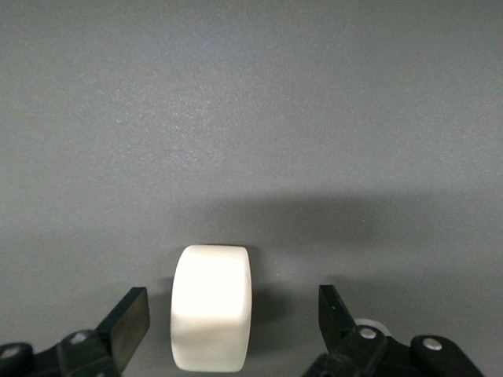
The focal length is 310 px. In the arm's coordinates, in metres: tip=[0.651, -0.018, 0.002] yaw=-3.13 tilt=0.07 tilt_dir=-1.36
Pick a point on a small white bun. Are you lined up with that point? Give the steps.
Small white bun: pixel (211, 306)
Spot straight below the gripper: (234, 306)
Gap right in the picture ≈ -0.008 m
Gap up in the picture ≈ 0.011 m
Picture right, in the arm's axes = (cos(yaw), sin(yaw)) = (cos(-3.13), sin(-3.13)) = (-1.000, -0.012)
Picture up, in the arm's axes = (-sin(yaw), cos(yaw)) = (0.012, -1.000)
Move = gap right × picture right + gap up × picture up = -0.008 × (-1.000, -0.012) + 0.011 × (0.012, -1.000) = (0.008, -0.011) m
Target = tip + move = (0.651, -0.018) + (0.008, -0.011) = (0.659, -0.029) m
Length of the move = √(0.008² + (-0.011)²) = 0.014 m
Lined up (within 0.02 m)? 0.014 < 0.02, so yes
